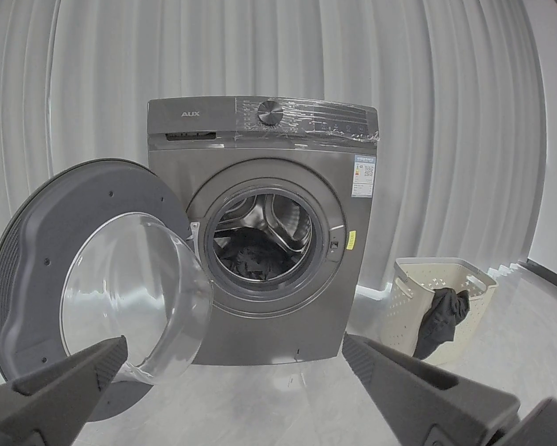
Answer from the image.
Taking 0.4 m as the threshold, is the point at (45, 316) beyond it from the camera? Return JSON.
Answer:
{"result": false}
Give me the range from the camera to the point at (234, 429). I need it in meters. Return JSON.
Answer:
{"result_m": 0.504}
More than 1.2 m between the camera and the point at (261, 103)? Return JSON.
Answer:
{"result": false}
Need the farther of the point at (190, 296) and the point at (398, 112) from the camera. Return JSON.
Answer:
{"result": "point at (398, 112)"}
